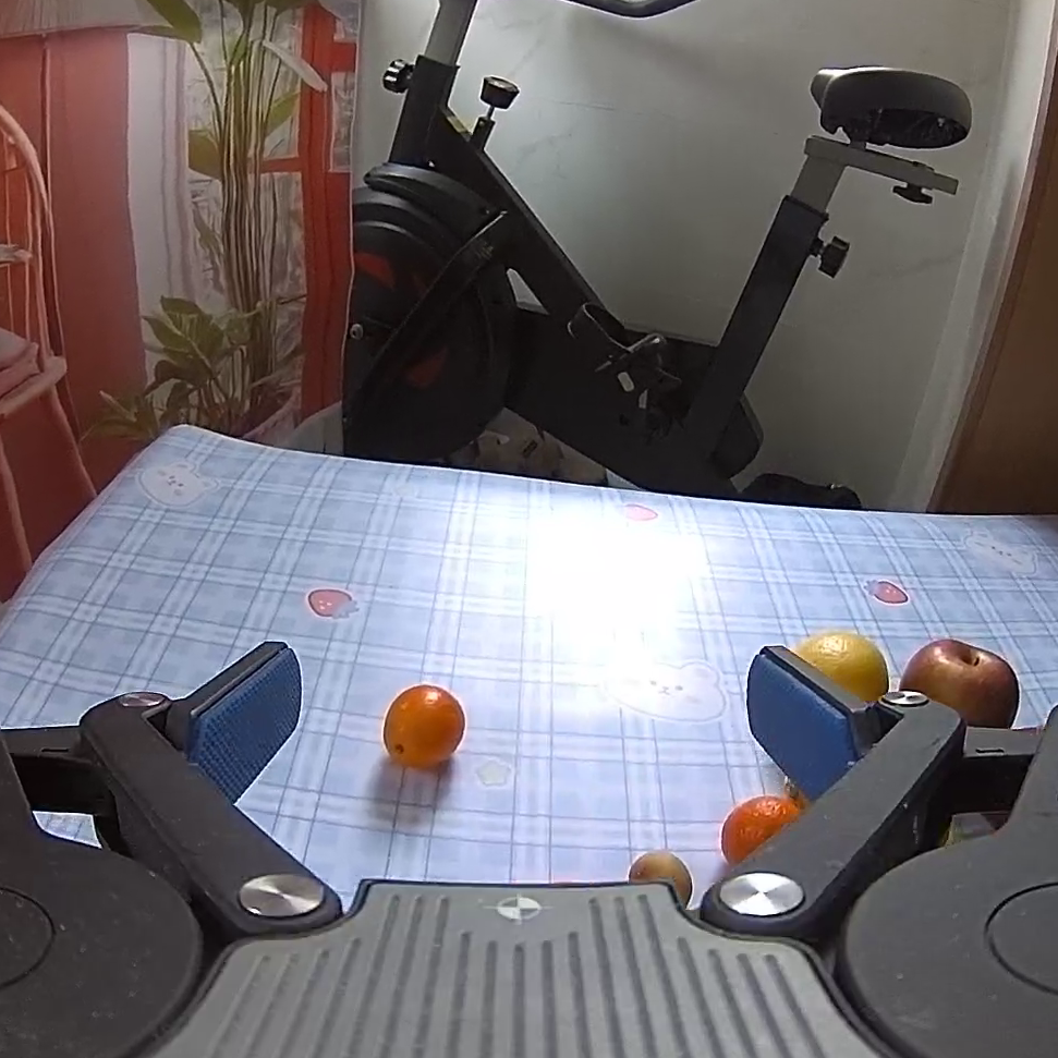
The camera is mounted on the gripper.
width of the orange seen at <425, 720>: 4 cm
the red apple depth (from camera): 34 cm
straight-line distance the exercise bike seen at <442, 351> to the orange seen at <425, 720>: 98 cm
